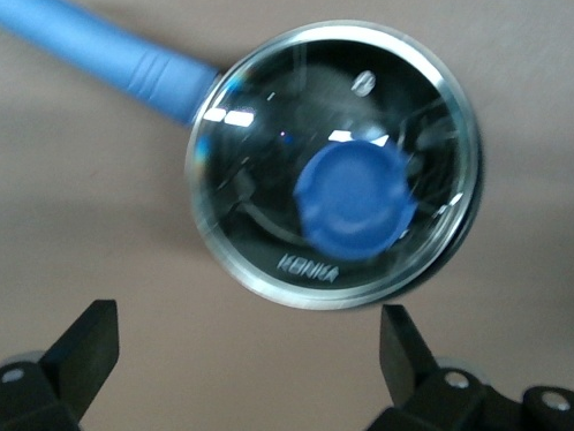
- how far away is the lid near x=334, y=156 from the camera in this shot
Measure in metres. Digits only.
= 0.218
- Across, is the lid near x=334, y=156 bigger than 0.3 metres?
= No.
